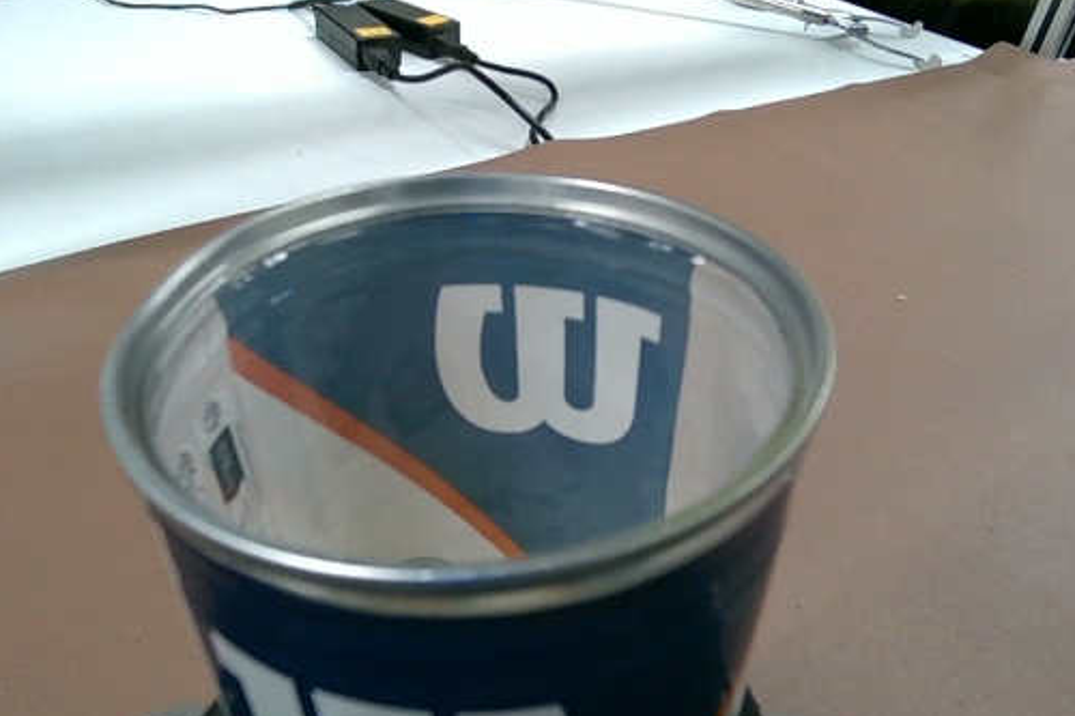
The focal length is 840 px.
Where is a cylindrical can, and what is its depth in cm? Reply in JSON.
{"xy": [456, 437], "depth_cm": 14.9}
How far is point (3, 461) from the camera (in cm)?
33.5
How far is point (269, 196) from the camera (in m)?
0.547
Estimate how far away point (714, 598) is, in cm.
8.6
